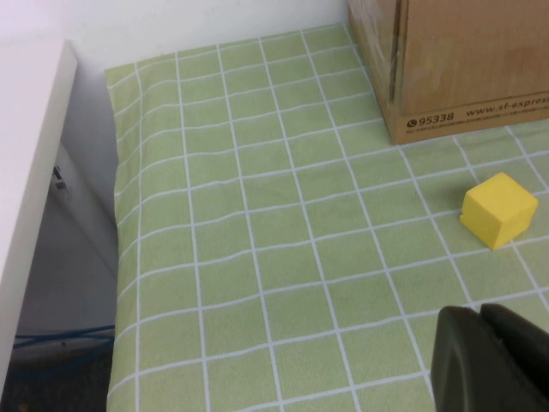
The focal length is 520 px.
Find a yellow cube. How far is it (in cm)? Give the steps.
Location: (497, 209)
Opposite edges: (473, 188), (523, 232)
Size in the image = √((523 − 473)² + (232 − 188)²) = 67 px
Physical size ≈ 5.3 cm
Distance from the camera = focal length × physical size ÷ size in the image = 520 × 5.3 ÷ 67 = 41.1 cm
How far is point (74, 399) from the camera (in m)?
1.194
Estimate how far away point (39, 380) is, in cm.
123.3
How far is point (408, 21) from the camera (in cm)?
36.9
